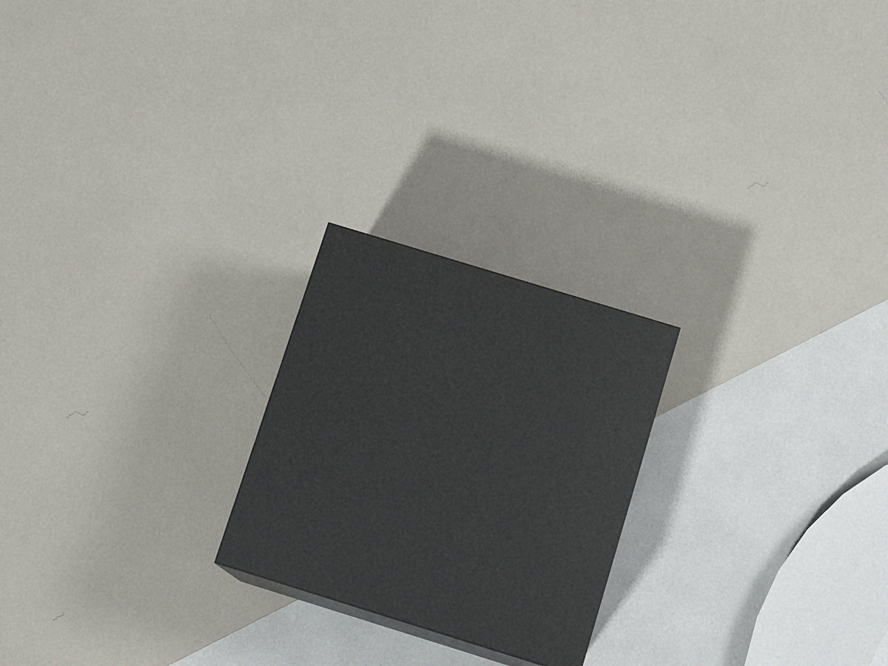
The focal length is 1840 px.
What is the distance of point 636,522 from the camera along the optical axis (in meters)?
0.75

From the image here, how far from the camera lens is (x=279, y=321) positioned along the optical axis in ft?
2.52

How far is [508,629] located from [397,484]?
0.214 ft

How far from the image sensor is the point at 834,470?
75.3 centimetres

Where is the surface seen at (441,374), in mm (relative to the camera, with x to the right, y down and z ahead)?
(-1, 15, 673)

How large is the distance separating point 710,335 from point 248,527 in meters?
0.22

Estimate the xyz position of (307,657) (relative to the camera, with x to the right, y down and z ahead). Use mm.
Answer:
(-55, 130, 737)

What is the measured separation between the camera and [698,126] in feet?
2.57

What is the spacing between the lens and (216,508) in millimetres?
750

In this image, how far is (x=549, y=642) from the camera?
2.142 feet

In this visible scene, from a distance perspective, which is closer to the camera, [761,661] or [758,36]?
[761,661]

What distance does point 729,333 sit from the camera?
76.5 cm

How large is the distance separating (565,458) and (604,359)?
0.130 ft

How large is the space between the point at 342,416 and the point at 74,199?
0.601 ft

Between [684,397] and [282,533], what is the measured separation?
0.19m

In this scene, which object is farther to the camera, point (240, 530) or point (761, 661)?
point (761, 661)

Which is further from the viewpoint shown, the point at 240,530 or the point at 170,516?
the point at 170,516

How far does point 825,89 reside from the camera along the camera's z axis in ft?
2.58

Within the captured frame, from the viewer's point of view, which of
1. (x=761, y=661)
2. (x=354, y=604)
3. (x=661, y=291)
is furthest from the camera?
(x=661, y=291)

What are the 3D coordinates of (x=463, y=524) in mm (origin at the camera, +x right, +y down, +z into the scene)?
(7, 69, 662)

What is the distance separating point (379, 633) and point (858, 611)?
0.19 metres

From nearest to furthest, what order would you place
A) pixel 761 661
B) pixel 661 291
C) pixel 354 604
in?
1. pixel 354 604
2. pixel 761 661
3. pixel 661 291

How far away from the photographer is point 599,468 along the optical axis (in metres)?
0.67
